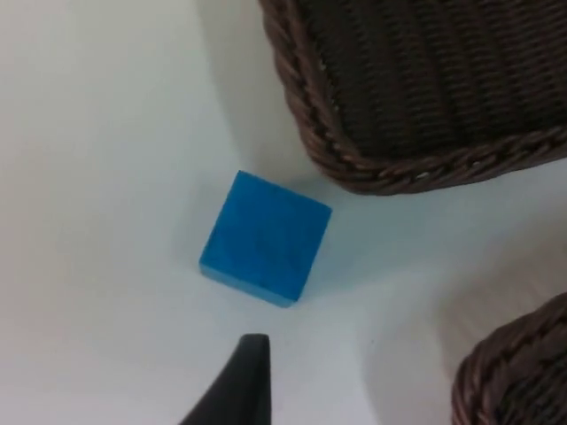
[INFO] distance the surface at (391,49) to the surface at (198,239): 16.2 cm.
[INFO] depth order the surface at (288,306) vs the surface at (379,49) - farther: The surface at (379,49).
[INFO] depth reading for the surface at (252,255): 25.2 cm.
[INFO] the surface at (198,239) depth from viewpoint: 30.0 cm.
[INFO] Distance (the surface at (438,357), the surface at (252,255)): 12.5 cm.
[INFO] the surface at (49,352) depth estimate: 27.6 cm.
[INFO] the surface at (379,49) / the surface at (49,352) distance: 24.9 cm.
[INFO] camera range to the surface at (438,357): 30.0 cm.
